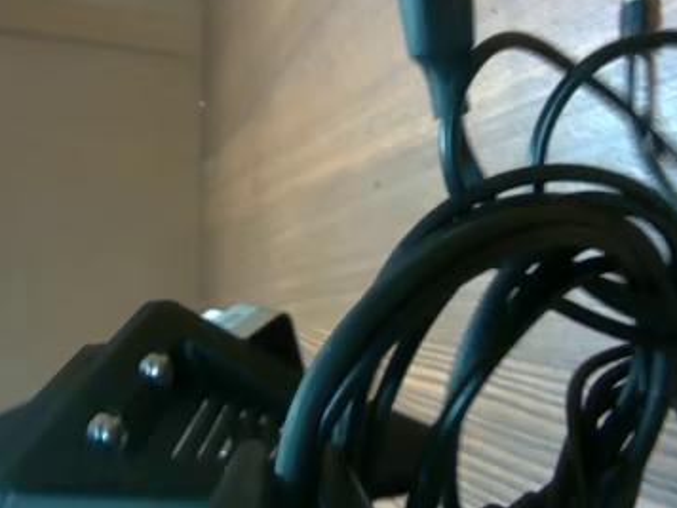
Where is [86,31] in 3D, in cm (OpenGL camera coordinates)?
(-36.0, 31.7, -84.7)

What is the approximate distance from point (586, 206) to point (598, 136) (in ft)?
0.533

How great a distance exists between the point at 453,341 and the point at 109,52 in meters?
0.730

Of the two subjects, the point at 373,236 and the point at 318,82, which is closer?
the point at 373,236

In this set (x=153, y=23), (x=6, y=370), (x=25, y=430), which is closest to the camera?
(x=25, y=430)

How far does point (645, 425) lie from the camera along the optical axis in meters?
0.136

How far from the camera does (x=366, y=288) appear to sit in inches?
17.17

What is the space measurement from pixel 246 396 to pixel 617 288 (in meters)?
0.081

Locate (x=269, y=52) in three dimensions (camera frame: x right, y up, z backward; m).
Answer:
(-0.073, 0.209, -0.632)

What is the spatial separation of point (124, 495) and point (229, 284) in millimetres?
667

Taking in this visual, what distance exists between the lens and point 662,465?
0.757 ft

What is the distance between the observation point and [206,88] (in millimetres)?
882

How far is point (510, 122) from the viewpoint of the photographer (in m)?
0.303

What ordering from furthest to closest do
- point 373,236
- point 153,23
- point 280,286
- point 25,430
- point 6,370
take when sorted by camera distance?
point 153,23
point 6,370
point 280,286
point 373,236
point 25,430

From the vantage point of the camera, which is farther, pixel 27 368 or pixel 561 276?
pixel 27 368

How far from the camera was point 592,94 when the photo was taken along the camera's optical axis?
0.259 m

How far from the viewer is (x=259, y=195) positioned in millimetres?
655

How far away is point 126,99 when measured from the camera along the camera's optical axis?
866 millimetres

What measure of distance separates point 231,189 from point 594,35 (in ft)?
1.819

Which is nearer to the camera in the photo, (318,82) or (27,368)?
(318,82)

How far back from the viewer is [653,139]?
0.769 ft

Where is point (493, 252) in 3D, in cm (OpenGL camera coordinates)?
(2.5, 0.0, -10.1)

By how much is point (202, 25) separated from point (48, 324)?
48.7cm
